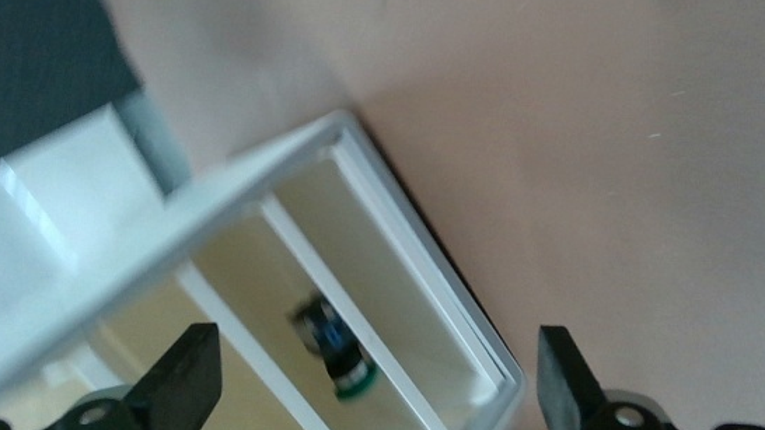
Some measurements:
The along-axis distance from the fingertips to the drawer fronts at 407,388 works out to 23.0 cm.
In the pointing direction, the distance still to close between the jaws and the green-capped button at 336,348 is 23.0 cm.
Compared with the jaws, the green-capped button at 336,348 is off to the left.
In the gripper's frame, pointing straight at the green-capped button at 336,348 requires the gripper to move down.
